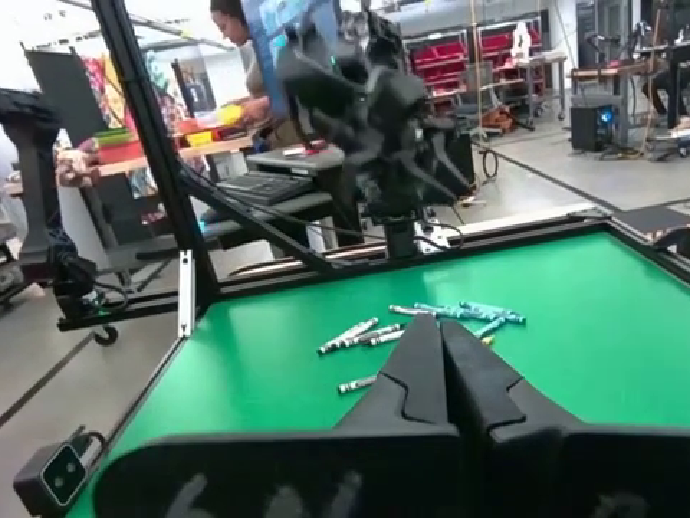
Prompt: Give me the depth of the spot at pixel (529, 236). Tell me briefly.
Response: 34.9 in or so.

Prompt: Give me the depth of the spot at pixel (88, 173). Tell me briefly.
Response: 112.1 in or so.

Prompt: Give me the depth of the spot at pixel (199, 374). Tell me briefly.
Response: 27.3 in or so.

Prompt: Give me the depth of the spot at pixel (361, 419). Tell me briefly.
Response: 2.5 in or so.

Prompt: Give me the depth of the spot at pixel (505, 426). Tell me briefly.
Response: 2.4 in or so.

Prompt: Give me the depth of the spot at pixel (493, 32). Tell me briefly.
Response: 212.9 in or so.

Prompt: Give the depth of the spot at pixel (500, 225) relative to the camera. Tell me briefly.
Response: That's 38.3 in.

